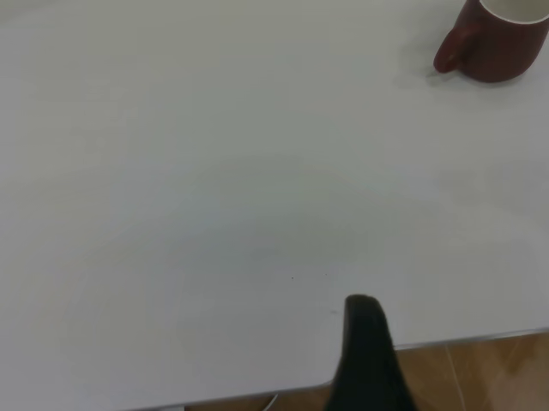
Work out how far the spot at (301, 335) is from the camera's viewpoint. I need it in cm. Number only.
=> 47.4
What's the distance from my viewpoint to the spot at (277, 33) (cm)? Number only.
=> 62.7
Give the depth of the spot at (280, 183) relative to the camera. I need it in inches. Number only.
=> 21.3
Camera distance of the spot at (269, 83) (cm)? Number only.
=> 59.6
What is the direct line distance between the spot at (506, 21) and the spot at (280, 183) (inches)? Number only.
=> 10.6
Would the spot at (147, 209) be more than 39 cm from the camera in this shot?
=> Yes.
